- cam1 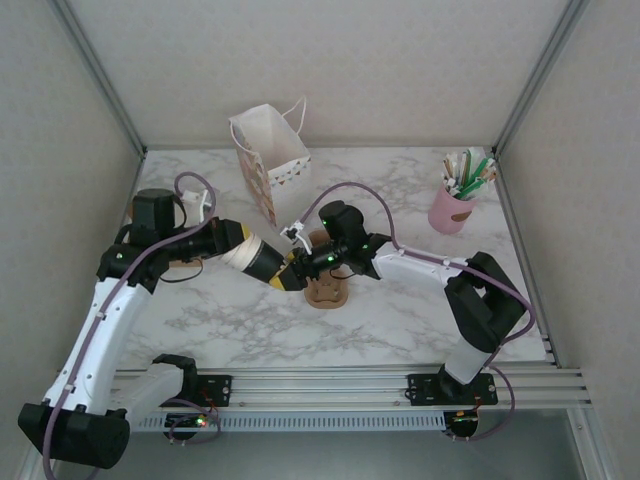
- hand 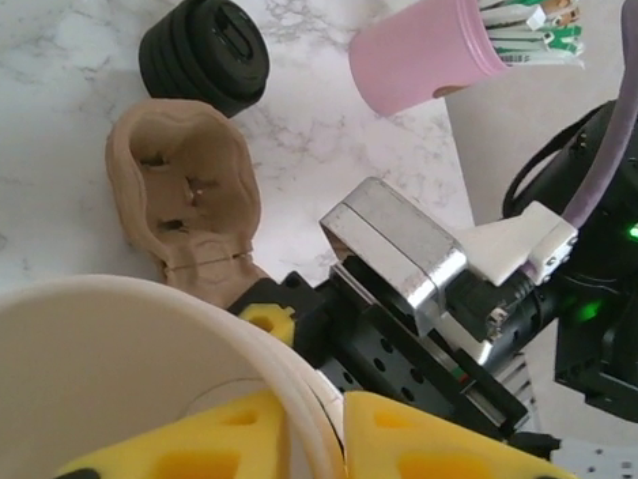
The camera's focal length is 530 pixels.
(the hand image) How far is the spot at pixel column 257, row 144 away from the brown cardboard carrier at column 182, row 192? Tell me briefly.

Around 11.5 cm.

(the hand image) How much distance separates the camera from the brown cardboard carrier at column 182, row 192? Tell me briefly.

Somewhere near 39.1 cm.

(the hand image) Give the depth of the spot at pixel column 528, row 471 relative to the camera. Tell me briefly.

About 6.4 cm from the camera.

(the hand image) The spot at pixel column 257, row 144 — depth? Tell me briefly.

48.4 cm.

